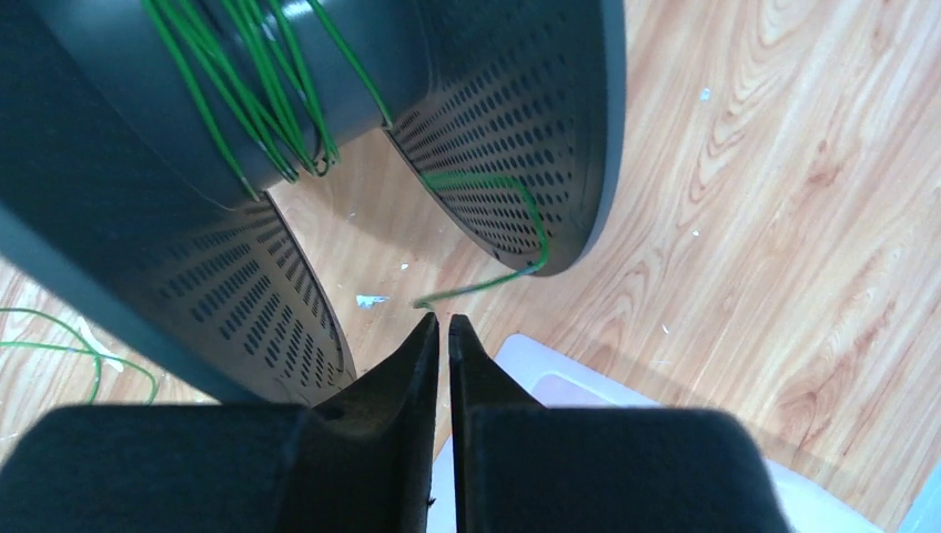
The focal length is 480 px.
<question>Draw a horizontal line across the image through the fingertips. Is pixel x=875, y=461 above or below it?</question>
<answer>below</answer>
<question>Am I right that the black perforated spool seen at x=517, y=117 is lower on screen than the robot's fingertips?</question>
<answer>no</answer>
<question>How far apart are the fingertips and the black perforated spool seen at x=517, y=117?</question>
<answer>approx. 7.6 cm</answer>
